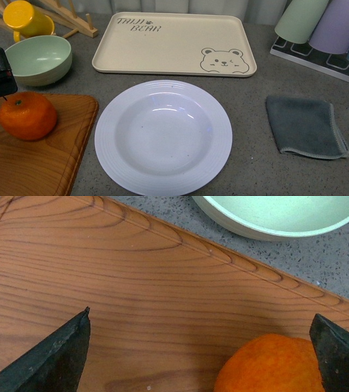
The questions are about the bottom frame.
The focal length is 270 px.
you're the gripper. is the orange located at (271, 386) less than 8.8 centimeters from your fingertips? yes
